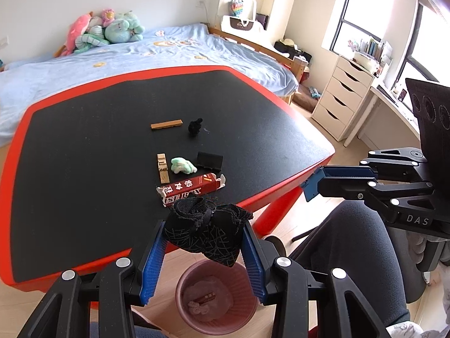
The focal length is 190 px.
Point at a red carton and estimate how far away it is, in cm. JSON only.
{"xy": [200, 185], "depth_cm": 25.6}
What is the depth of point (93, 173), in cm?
26.1
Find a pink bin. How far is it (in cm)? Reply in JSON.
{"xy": [234, 278], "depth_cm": 49.9}
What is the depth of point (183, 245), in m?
0.108
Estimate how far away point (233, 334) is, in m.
0.485
